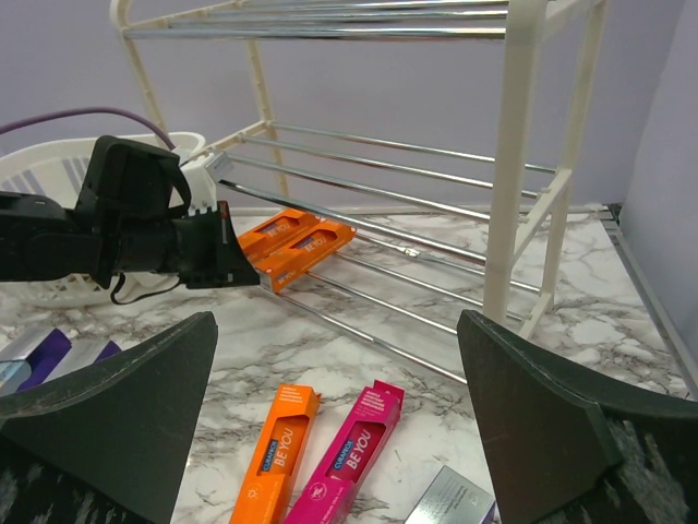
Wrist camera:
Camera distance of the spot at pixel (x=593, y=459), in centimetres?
It's 6.5 centimetres away.
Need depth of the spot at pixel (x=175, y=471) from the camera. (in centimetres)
Somewhere near 11.5 centimetres.
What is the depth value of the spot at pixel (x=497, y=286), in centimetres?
33.6 centimetres.
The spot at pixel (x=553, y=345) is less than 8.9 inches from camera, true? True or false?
false
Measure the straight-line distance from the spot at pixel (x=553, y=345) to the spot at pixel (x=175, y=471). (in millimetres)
I get 479 millimetres.
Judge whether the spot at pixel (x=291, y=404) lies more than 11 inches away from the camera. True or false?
true
